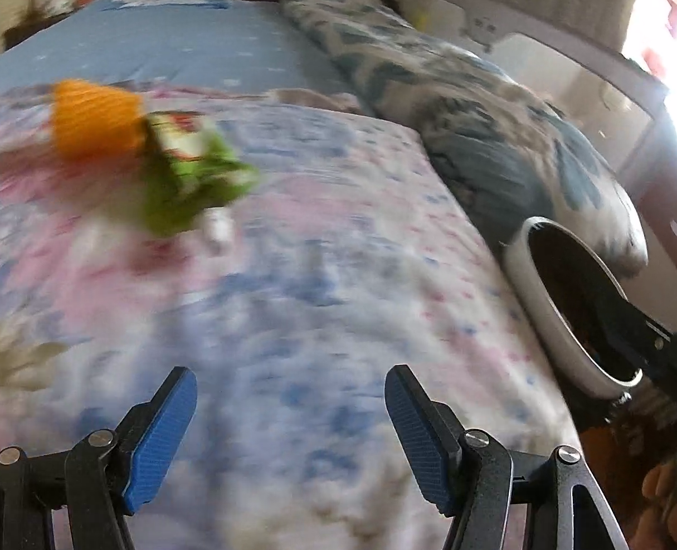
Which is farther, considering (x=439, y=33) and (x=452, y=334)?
(x=439, y=33)

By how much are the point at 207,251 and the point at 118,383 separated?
0.093 meters

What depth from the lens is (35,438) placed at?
0.299 ft

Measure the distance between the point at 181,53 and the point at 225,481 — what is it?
34.98 inches

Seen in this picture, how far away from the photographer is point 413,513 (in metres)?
0.128

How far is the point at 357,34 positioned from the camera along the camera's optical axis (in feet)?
2.746

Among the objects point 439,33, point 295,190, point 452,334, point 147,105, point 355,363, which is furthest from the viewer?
point 439,33

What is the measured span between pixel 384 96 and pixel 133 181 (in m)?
0.534

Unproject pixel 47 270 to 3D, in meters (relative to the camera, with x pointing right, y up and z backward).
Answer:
(-0.163, 0.004, -0.144)

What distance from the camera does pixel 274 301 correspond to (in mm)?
181

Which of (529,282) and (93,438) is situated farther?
(529,282)

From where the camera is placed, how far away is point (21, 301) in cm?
12.6

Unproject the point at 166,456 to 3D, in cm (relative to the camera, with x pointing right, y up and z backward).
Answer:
(-4.6, -5.1, -7.8)

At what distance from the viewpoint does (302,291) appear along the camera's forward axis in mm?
192

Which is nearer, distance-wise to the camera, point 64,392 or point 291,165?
point 64,392

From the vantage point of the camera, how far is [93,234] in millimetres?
171

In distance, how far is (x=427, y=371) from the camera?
182 mm

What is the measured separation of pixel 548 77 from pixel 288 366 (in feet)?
4.073

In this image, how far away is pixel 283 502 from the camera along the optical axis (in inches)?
4.61

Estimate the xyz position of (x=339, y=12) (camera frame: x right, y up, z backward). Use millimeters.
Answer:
(53, 1193, -1238)

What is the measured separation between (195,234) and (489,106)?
490 mm

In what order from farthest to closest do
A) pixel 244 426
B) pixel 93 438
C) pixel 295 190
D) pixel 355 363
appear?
pixel 295 190
pixel 355 363
pixel 244 426
pixel 93 438

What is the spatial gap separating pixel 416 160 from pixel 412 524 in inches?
13.08
